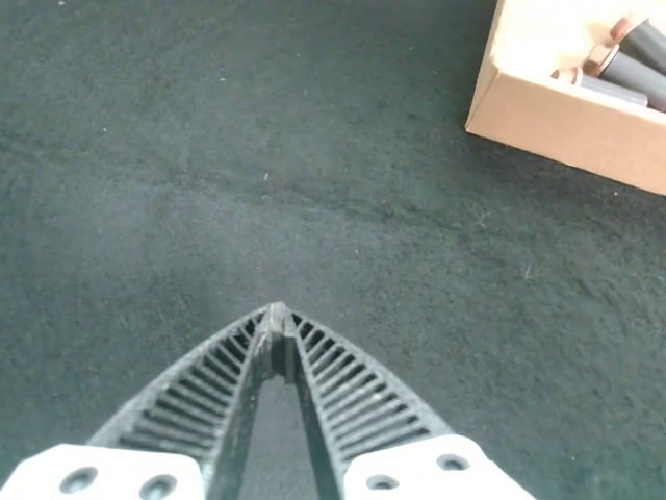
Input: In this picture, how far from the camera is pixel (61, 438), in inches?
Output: roughly 6.0 inches
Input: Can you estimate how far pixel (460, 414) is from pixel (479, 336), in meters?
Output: roughly 0.029 meters
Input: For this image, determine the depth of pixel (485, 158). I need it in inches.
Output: roughly 8.2 inches
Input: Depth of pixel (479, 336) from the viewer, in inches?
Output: roughly 6.9 inches
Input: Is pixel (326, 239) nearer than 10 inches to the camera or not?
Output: yep
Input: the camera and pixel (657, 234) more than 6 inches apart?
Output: yep
